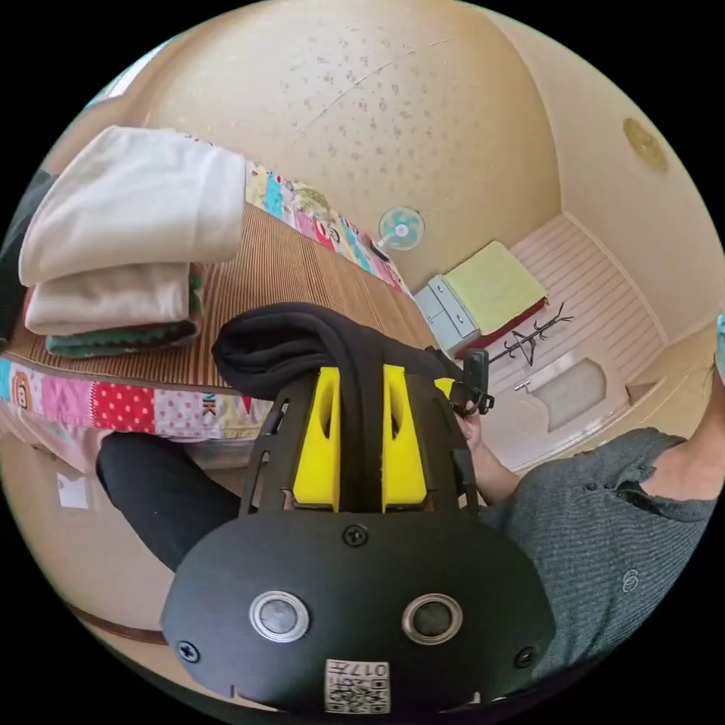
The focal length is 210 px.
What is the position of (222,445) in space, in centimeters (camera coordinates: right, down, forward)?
(-30.4, 15.8, 37.3)

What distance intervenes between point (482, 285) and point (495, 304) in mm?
302

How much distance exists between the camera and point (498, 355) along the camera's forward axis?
2408 mm

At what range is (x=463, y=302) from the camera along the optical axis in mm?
2442

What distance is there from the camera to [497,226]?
206.1 cm

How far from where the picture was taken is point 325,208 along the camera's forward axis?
127.0cm

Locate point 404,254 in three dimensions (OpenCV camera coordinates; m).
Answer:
(0.436, -1.325, 2.224)

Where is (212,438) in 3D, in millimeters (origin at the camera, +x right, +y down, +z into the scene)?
(-288, 128, 325)

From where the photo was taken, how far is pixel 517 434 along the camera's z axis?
2217 mm

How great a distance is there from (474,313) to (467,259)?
2.716 feet

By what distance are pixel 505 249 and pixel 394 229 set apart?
169.8cm

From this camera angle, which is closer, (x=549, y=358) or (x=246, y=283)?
(x=246, y=283)

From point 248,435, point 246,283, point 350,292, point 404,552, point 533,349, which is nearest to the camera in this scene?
point 404,552

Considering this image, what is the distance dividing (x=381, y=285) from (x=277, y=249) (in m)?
0.77

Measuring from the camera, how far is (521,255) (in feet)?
7.43

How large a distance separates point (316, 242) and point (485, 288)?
2.20 meters

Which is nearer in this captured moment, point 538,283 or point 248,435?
point 248,435

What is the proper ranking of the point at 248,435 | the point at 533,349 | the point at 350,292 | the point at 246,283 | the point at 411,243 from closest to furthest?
the point at 248,435, the point at 246,283, the point at 350,292, the point at 411,243, the point at 533,349

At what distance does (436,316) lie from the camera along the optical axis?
8.443 ft

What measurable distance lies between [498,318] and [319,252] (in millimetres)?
2178

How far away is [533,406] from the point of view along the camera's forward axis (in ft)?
6.95

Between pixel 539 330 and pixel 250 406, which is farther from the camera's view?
pixel 539 330

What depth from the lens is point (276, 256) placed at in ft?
2.22
